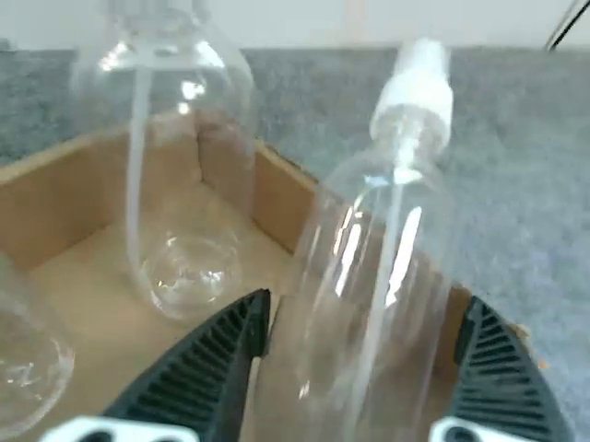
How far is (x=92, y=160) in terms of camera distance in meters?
0.15

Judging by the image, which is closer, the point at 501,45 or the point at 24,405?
the point at 24,405

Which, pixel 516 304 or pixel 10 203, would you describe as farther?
pixel 516 304

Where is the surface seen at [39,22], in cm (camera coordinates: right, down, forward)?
(-14.9, -11.1, 23.1)

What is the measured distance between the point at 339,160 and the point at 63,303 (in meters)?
0.14

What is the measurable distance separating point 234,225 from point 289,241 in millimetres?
24

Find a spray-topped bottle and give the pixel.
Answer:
[386, 239]

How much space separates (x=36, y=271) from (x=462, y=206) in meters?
0.18

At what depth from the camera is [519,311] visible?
171 millimetres

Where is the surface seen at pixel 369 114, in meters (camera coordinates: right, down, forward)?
(0.038, -0.063, 0.247)

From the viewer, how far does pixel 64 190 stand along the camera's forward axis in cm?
14.5

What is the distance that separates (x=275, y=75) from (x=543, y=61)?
0.22m

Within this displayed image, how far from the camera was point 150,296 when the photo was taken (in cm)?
15.0

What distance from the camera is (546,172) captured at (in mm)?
234

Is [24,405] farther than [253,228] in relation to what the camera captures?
No

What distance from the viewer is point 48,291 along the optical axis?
0.14 metres

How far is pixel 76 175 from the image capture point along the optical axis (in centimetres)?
14.7

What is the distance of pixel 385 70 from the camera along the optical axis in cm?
28.2
